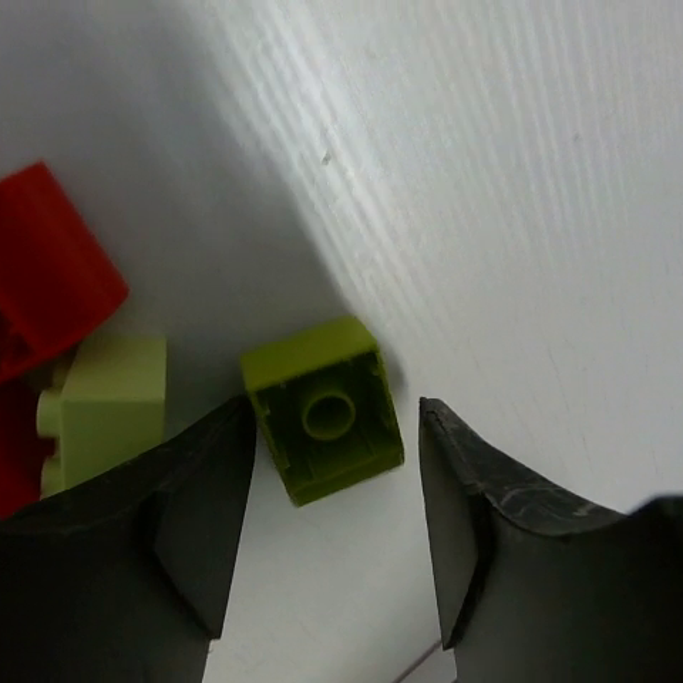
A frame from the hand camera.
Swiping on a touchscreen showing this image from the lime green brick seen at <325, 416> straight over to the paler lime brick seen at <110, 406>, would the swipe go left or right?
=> Left
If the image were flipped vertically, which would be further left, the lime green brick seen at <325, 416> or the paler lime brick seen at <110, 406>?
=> The paler lime brick
